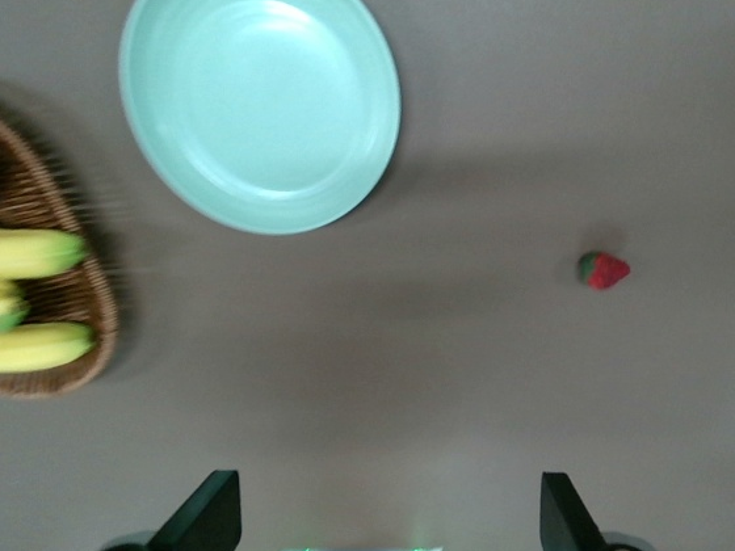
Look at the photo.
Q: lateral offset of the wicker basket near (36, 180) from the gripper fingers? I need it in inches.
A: left by 12.0 inches
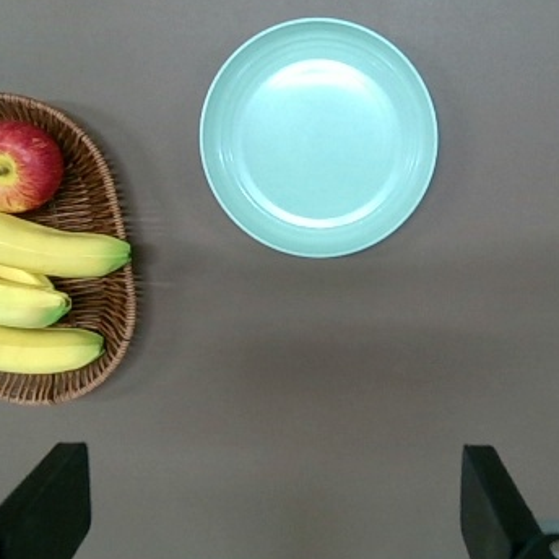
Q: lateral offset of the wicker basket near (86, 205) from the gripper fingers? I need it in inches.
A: left by 7.7 inches
